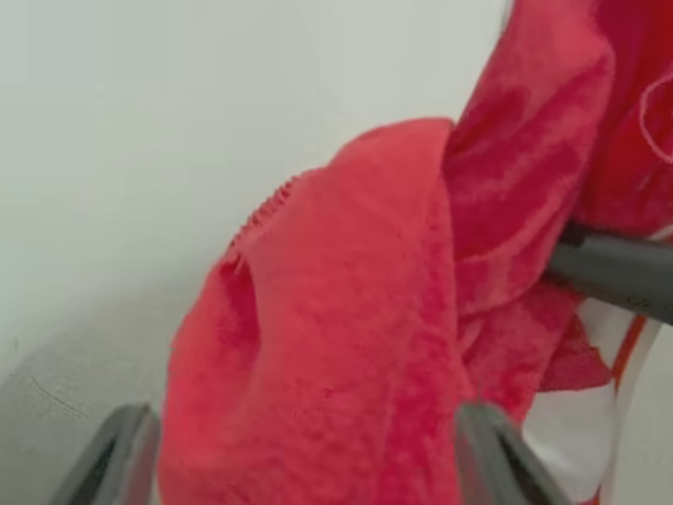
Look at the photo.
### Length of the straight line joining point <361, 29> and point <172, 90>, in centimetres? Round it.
43 centimetres

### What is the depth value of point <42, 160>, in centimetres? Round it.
67 centimetres

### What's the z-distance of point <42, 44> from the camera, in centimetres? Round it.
64 centimetres

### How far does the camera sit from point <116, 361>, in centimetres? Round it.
59 centimetres

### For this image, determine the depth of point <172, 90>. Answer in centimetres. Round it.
81 centimetres

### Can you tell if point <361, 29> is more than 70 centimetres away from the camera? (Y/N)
Y

